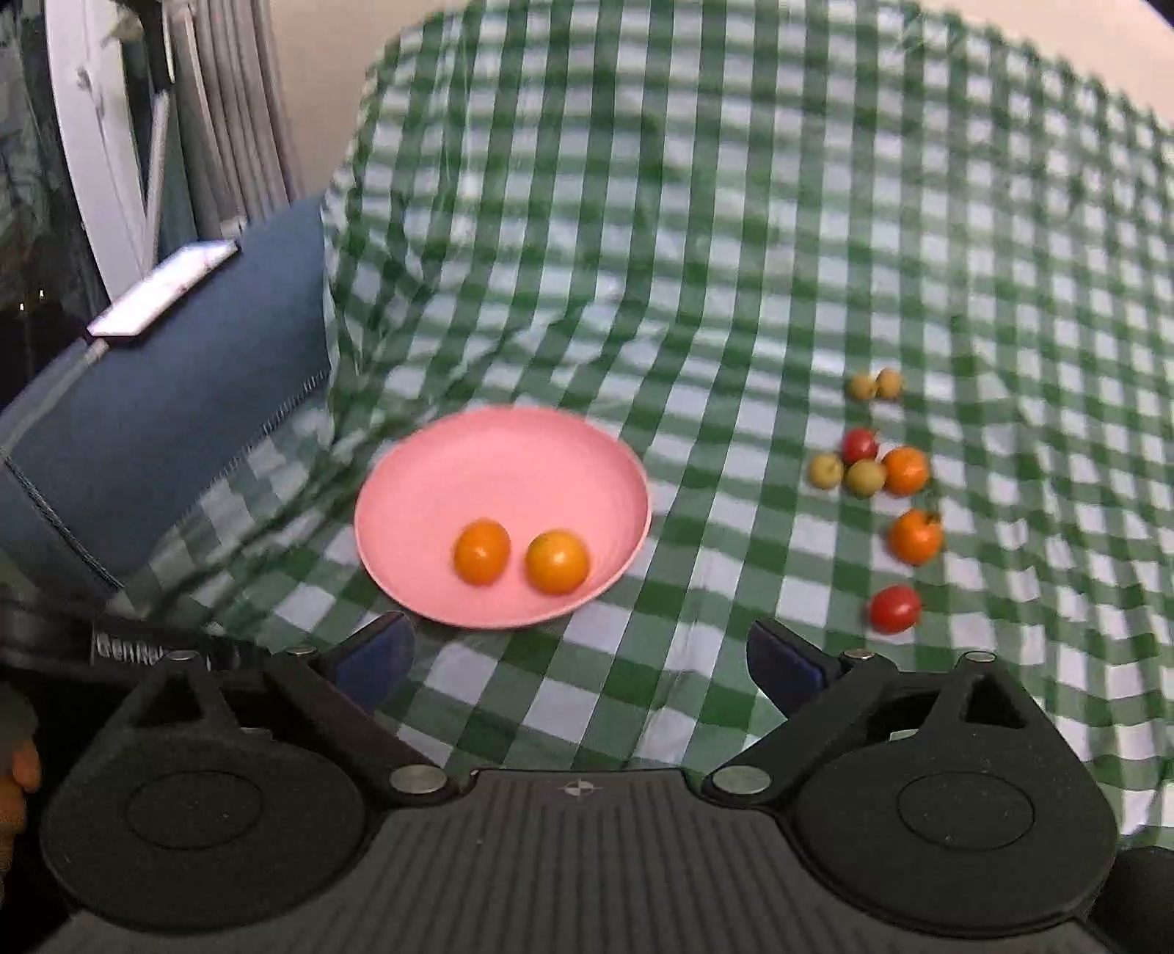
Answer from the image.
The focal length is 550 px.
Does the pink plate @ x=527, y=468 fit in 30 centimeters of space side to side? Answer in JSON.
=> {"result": true}
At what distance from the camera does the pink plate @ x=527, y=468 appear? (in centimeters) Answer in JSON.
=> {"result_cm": 40.5}
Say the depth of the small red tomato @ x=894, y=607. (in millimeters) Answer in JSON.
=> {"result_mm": 288}
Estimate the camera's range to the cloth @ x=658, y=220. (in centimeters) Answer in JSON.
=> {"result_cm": 55.4}
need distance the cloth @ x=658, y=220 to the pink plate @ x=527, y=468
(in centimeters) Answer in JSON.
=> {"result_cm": 34.5}
